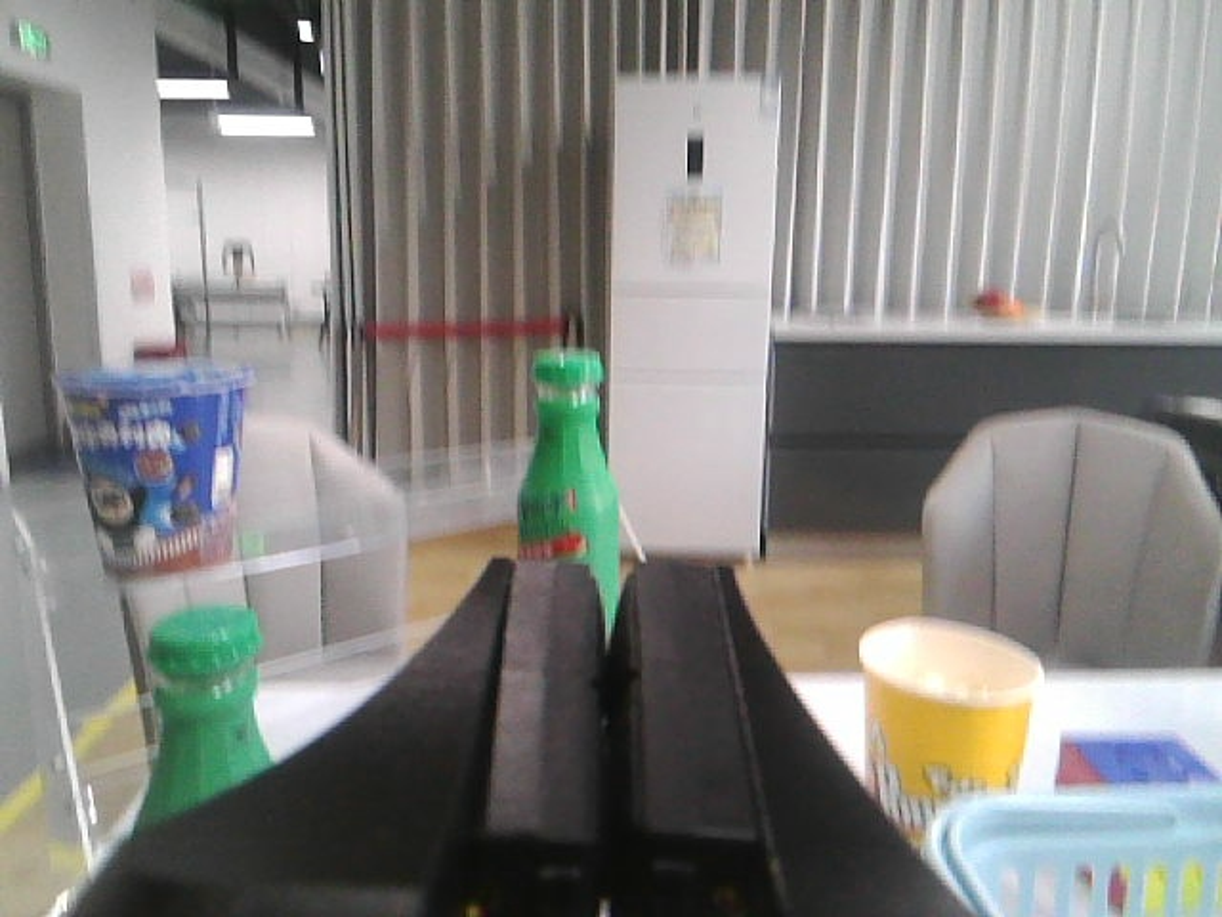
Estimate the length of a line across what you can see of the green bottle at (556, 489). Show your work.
Physical size ≈ 5.9 cm
Opposite edges: (521, 491), (616, 488)
Size in pixels = √((616 − 521)² + (491 − 488)²) = 95 px
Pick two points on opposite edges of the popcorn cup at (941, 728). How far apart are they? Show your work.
Physical size ≈ 10.4 cm
Opposite edges: (866, 733), (1028, 723)
Size in pixels = √((1028 − 866)² + (733 − 723)²) = 162 px
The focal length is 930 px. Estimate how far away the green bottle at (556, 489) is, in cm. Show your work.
Depth = focal length × physical size / size in pixels = 930 × 5.9 / 95 = 57.8 cm
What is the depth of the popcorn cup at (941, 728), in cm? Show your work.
Depth = focal length × physical size / size in pixels = 930 × 10.4 / 162 = 59.7 cm
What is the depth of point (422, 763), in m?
0.07
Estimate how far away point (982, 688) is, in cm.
65.9
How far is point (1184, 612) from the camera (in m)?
1.56
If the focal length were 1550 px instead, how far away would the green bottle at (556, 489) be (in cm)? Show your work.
Depth = focal length × physical size / size in pixels = 1550 × 5.9 / 95 = 96.3 cm
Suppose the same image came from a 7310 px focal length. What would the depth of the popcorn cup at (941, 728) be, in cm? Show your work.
Depth = focal length × physical size / size in pixels = 7310 × 10.4 / 162 = 469.3 cm
